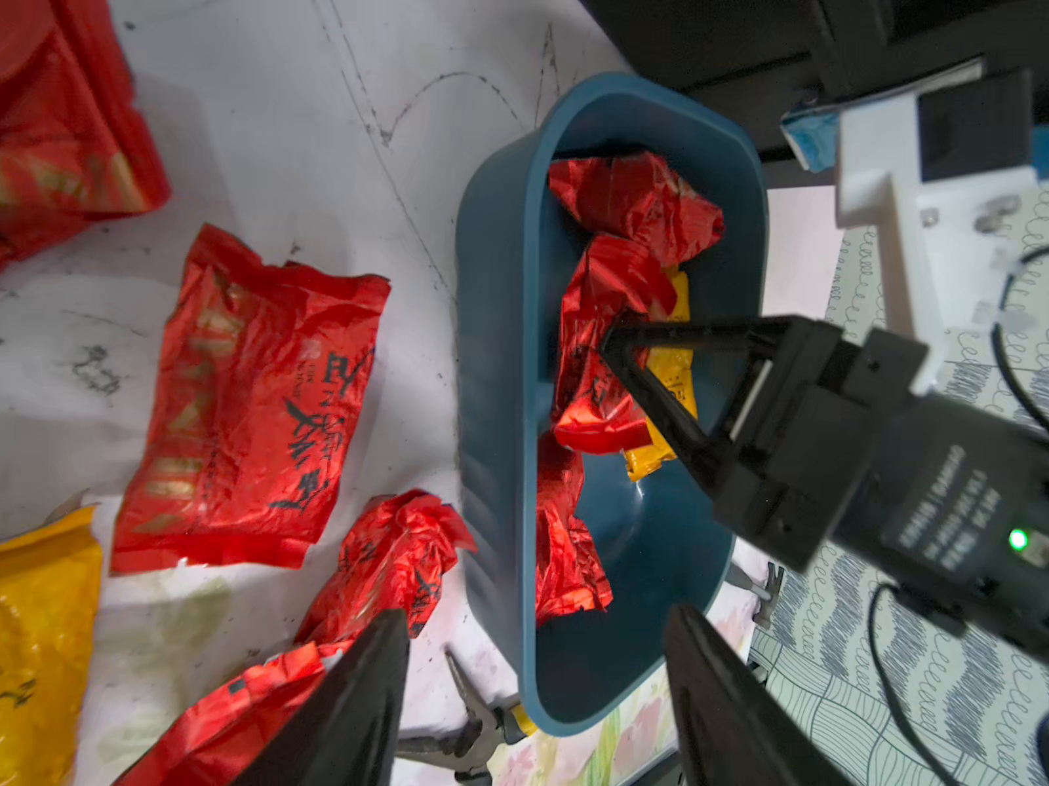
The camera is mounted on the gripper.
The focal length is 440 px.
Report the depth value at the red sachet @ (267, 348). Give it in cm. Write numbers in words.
thirteen centimetres
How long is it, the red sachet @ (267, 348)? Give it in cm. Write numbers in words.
nine centimetres
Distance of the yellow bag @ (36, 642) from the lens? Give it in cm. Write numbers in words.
ten centimetres
